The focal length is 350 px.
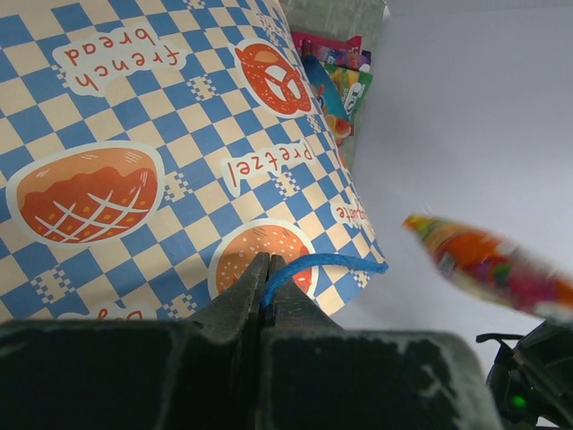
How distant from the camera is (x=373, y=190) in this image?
91.9cm

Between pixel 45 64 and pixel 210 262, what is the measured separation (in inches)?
4.35

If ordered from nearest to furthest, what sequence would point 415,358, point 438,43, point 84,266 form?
point 415,358 → point 84,266 → point 438,43

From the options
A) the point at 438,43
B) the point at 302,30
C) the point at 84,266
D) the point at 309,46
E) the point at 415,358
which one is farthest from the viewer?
the point at 438,43

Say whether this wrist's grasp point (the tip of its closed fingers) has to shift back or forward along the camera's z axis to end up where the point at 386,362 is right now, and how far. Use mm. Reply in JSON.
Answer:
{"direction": "back", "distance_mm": 117}

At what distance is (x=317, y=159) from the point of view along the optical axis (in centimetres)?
19.4

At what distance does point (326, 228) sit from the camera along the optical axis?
0.609 feet

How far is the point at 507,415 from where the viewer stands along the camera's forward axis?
1.373 ft

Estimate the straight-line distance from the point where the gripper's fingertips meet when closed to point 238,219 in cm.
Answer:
3.4

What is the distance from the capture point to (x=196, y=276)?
0.510 ft

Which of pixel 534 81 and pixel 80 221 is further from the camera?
pixel 534 81

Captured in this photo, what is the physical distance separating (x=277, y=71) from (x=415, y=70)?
0.774 meters

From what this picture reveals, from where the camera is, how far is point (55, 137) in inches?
5.76

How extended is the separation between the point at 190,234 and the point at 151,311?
36mm

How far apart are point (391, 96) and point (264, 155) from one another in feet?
2.642

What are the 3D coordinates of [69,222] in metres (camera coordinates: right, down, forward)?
(-0.089, 0.002, 0.144)

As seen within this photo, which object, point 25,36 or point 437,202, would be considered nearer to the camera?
point 25,36

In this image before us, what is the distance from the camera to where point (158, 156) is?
6.21 inches

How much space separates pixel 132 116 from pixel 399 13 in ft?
2.955

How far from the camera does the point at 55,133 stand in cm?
14.7

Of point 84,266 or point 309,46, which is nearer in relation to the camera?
point 84,266

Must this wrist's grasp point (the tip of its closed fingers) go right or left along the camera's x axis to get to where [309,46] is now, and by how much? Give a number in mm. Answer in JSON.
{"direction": "right", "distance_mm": 37}

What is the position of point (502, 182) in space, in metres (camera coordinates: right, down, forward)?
(0.471, -0.076, 0.752)

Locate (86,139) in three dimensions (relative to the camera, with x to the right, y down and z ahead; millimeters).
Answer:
(-86, -34, 149)

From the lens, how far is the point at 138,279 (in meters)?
0.148

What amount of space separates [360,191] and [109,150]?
2.748 feet

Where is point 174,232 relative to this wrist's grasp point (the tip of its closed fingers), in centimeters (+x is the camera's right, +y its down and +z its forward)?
(-5.1, -1.2, 0.6)
